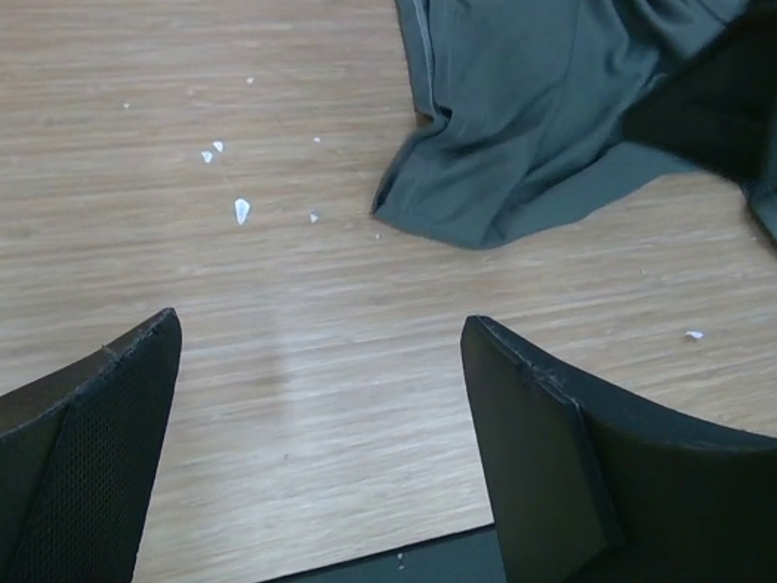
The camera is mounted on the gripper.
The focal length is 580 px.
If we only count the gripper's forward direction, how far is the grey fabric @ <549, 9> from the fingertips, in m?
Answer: ~0.354 m.
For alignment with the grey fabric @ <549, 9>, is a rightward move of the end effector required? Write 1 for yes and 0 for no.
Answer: 1
